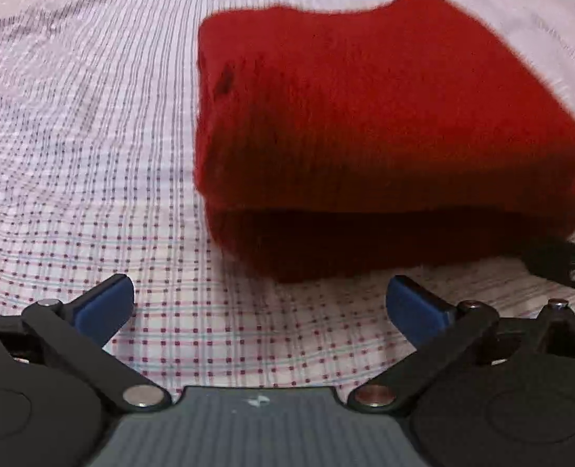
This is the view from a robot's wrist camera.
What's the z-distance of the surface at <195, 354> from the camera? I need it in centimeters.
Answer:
The surface at <195, 354> sits about 16.3cm away.
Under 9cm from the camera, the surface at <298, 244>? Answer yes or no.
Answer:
no
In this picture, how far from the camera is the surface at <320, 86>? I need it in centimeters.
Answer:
The camera is 13.6cm from the surface at <320, 86>.
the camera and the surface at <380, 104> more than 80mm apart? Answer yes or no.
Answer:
yes
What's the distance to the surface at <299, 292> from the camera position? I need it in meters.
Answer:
Depth: 0.186m.
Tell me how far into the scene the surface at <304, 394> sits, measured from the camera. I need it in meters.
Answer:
Roughly 0.067m.
